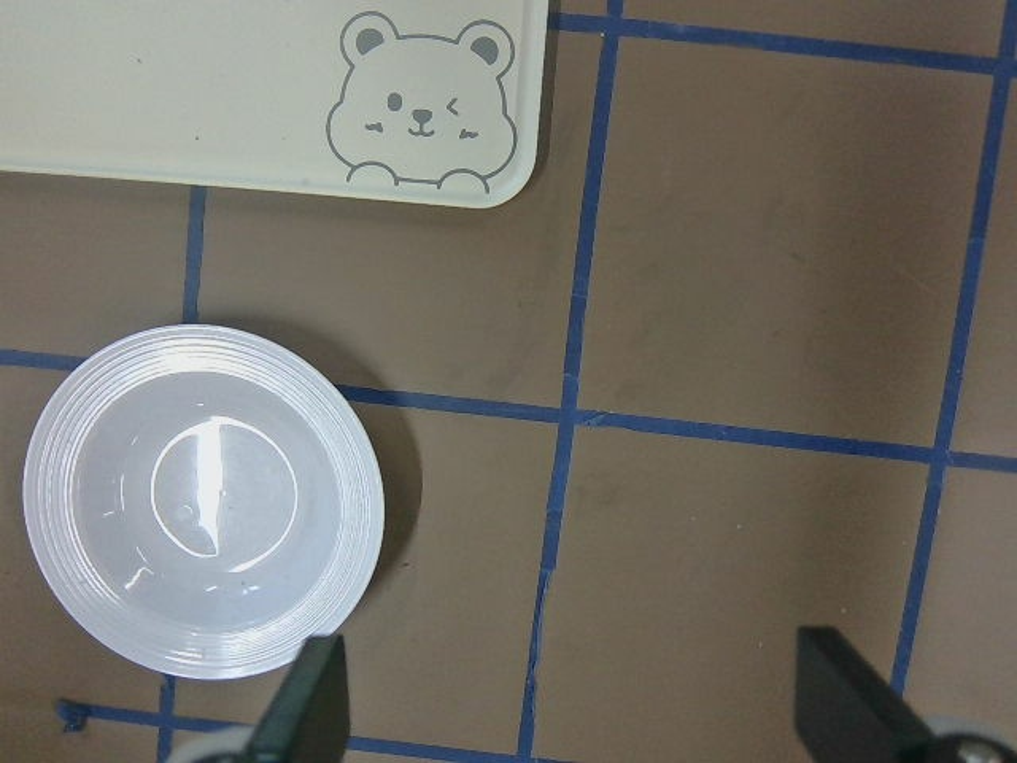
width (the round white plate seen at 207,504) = 22.1 centimetres.
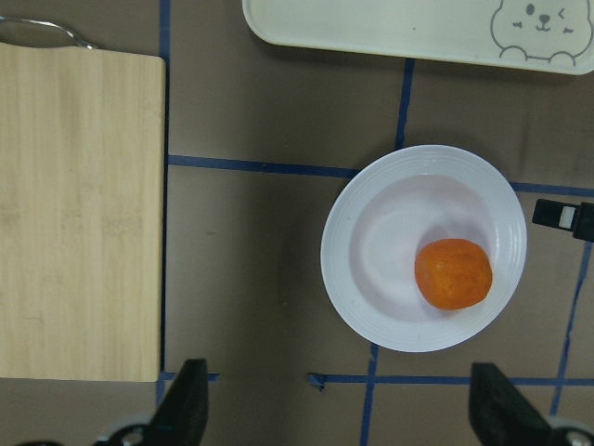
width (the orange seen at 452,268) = 7.4 centimetres.
